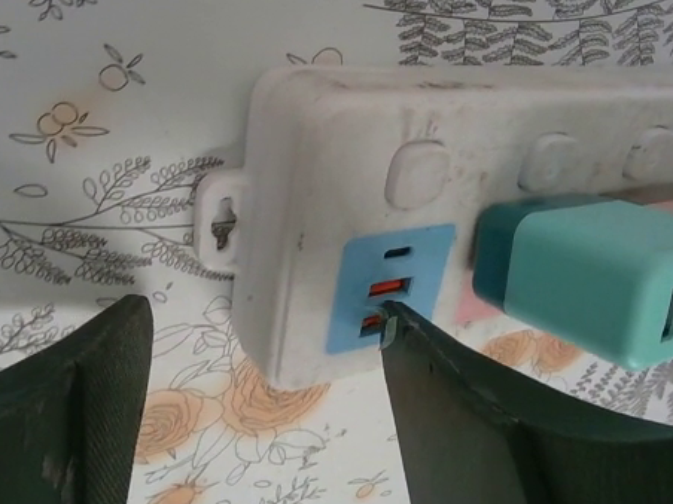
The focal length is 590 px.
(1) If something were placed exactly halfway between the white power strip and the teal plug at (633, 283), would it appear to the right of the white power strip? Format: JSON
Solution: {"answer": "yes"}
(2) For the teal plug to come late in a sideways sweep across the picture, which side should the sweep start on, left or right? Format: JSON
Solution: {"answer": "left"}
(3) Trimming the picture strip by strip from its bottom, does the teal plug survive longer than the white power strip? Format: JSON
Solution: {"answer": "no"}
